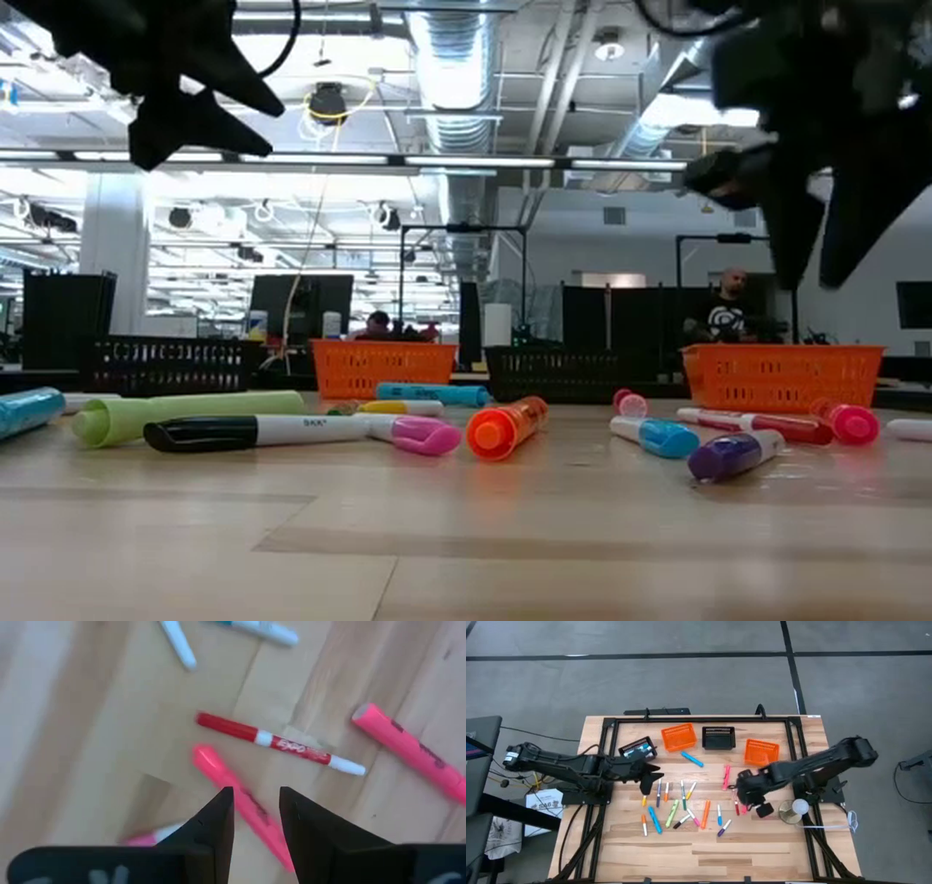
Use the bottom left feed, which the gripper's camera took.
Operator: The slim red marker near x=280, y=746 sits on which side of the fingers, left or right?
a: left
b: right
Robot: b
Operator: Does reaching the fatter pink marker near x=411, y=752 mean moving the hand left or right?
a: right
b: left
Robot: a
Operator: Camera-to-fatter pink marker near x=411, y=752 range?
a: 3.5 cm
b: 17.6 cm
c: 6.0 cm
d: 10.2 cm
Robot: b
Operator: Along the line the hand is pointing, how far ahead of the fingertips does the slim red marker near x=280, y=746 lie?
a: 14.0 cm
b: 2.1 cm
c: 4.0 cm
d: 7.4 cm
Robot: d
